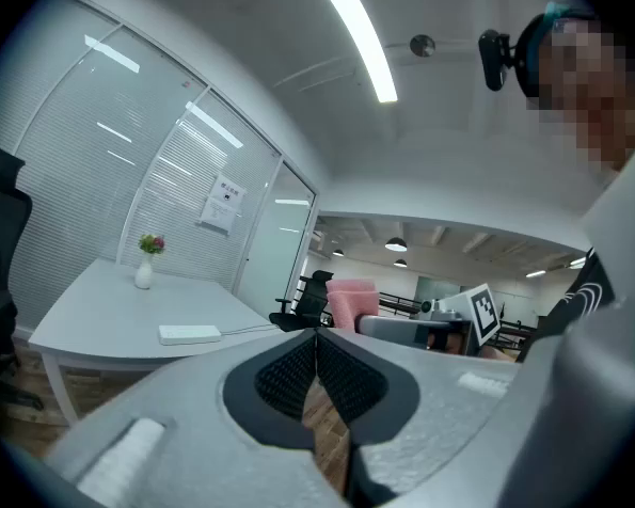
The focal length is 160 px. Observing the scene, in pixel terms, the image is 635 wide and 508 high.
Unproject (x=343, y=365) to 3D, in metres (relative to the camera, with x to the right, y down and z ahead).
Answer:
(0.014, 0.060, 0.076)

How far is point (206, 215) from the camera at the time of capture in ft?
4.351

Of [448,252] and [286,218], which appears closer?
[286,218]

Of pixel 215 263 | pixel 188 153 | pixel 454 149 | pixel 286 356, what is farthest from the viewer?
pixel 454 149

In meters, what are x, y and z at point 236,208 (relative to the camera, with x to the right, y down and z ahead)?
(-0.869, -0.482, 1.578)

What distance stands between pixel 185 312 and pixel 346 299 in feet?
2.867

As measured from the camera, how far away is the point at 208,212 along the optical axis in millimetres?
1339

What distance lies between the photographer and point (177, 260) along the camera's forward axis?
45.44 inches

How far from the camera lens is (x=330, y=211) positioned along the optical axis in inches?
106.32

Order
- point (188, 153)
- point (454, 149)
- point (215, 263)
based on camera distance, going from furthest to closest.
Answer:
point (454, 149)
point (215, 263)
point (188, 153)

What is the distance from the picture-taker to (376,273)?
5.351 meters

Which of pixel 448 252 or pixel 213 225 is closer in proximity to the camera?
pixel 213 225

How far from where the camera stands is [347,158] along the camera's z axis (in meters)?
2.924

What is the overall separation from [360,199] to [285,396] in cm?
265.9

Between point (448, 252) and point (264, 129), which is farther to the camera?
point (448, 252)

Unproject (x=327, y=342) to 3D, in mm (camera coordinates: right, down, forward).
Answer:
(6, 54, 92)

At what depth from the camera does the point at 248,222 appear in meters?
1.740

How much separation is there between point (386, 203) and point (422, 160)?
1010 millimetres

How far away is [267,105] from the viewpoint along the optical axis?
5.124 ft

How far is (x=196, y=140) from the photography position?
1.067 m

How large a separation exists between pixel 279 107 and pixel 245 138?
31.98 inches

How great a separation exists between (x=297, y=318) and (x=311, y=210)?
1.784m

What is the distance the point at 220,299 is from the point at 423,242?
5347mm
